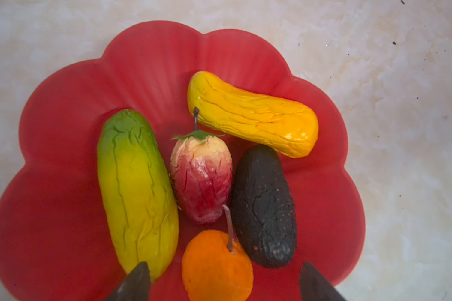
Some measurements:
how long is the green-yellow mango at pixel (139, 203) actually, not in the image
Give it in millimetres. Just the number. 115
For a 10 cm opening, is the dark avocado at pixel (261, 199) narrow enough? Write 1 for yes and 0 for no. 1
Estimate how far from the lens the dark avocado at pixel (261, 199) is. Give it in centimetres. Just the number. 14.7
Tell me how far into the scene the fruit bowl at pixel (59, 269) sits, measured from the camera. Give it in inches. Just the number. 4.9
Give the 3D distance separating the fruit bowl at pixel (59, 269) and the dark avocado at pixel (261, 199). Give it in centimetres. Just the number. 13.6
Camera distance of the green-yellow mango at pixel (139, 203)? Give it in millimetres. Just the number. 133
